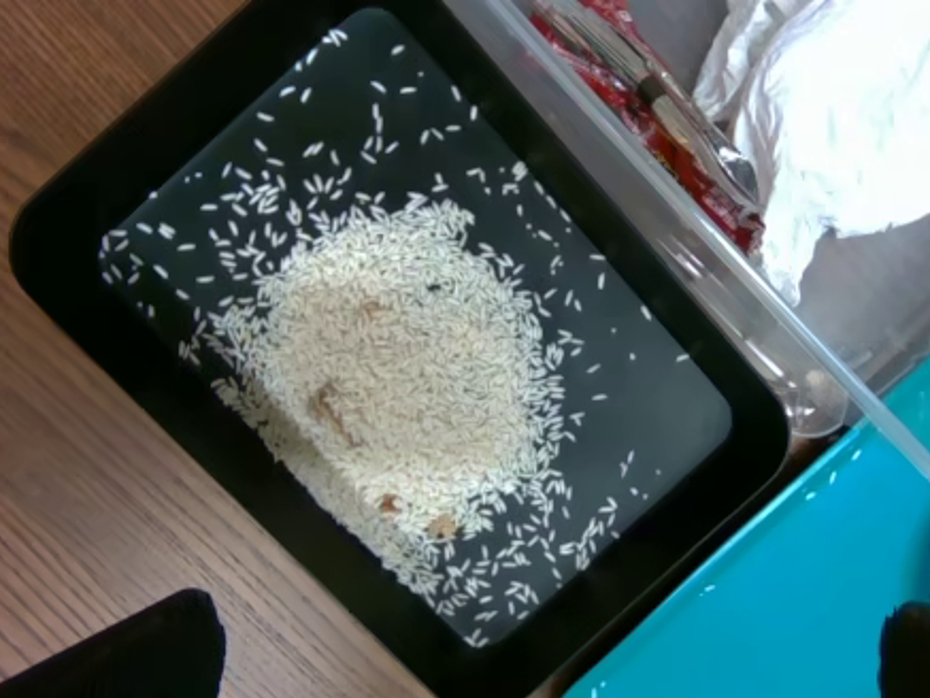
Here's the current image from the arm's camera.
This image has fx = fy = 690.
Hey, is the red wrapper seen at (739, 224) within 100mm of your fingertips right now? Write 1 for yes and 0 for no.
0
Hey, is the black tray seen at (139, 156) within 500mm of your fingertips right now? Write 1 for yes and 0 for no.
1
